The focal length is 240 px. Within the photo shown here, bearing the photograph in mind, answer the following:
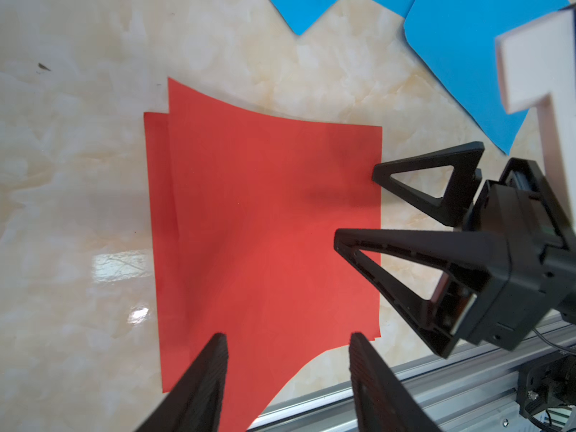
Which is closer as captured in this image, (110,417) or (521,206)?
(521,206)

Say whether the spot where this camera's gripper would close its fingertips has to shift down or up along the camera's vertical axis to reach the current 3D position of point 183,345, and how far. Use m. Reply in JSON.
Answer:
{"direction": "down", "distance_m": 0.044}

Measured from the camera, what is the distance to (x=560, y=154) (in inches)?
3.96

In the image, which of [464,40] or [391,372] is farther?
[464,40]

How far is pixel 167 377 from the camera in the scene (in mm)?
187

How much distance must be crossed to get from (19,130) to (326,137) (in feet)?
0.661

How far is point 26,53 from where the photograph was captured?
5.54 inches

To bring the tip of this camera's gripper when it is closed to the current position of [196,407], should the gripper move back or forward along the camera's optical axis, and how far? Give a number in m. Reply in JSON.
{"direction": "back", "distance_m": 0.029}

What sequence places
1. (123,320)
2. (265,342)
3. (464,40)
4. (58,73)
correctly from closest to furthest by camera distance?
(58,73) < (123,320) < (265,342) < (464,40)

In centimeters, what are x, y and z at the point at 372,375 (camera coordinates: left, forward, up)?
(-2.5, 7.3, -4.5)

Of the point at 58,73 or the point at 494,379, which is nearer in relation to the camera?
the point at 58,73

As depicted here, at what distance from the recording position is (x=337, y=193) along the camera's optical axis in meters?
0.212

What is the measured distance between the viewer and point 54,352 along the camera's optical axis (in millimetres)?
163

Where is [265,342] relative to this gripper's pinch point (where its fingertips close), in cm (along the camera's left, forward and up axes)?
(2.0, 11.1, -5.2)

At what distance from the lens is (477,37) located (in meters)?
0.242

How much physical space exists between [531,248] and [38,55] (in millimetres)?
270

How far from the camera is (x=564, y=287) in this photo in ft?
0.321

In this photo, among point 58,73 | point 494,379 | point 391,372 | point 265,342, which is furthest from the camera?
point 494,379

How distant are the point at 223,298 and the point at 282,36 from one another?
195 mm

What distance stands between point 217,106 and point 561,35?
177 millimetres

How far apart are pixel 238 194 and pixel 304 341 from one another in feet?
0.445

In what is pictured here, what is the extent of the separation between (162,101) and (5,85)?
0.082 meters

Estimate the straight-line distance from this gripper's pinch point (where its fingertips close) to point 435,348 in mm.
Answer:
81

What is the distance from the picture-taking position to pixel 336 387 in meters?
0.239

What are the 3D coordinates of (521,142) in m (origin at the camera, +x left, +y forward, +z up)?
(-0.277, 0.281, 0.081)

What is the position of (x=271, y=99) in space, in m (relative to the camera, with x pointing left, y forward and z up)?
(0.013, 0.186, 0.085)

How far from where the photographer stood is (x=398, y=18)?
0.694 ft
